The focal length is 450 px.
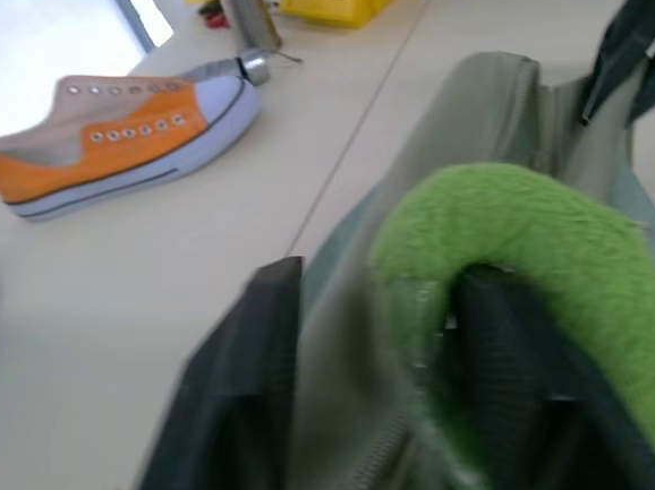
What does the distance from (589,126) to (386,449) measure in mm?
157

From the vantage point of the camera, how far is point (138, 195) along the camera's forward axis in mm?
428

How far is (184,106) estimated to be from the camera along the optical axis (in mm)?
424

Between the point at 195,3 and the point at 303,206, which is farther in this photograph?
the point at 195,3

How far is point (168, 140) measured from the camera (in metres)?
0.415

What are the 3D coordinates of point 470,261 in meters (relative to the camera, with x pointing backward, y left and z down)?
(-0.088, -0.028, 0.003)

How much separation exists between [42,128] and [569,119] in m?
0.459

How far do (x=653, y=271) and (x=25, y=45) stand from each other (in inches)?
35.27

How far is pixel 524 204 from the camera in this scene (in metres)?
0.084

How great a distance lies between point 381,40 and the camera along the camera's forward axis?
51.5cm

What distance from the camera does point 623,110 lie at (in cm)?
16.6

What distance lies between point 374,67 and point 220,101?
0.171 m

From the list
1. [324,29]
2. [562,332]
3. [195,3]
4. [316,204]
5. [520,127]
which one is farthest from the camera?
[195,3]

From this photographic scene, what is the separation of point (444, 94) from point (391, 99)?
27.1 centimetres

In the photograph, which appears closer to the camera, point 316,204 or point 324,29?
point 316,204

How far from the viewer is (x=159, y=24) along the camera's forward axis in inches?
34.38

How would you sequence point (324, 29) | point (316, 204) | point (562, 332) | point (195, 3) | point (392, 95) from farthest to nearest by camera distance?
point (195, 3), point (324, 29), point (392, 95), point (316, 204), point (562, 332)

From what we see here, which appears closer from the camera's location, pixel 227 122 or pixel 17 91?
pixel 227 122

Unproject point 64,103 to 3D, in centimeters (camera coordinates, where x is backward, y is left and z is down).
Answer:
(-42.5, 25.1, -13.6)

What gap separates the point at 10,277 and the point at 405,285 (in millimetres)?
434

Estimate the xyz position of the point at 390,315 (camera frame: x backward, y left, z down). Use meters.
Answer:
(-0.088, -0.012, 0.014)

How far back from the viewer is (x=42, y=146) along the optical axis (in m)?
0.435

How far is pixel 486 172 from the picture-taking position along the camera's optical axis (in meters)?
0.089
